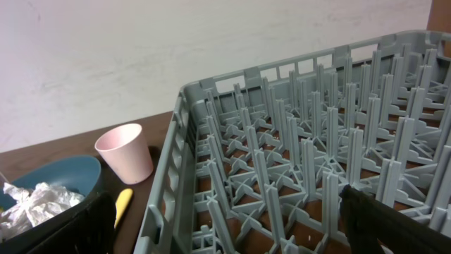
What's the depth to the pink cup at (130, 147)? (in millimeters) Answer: 347
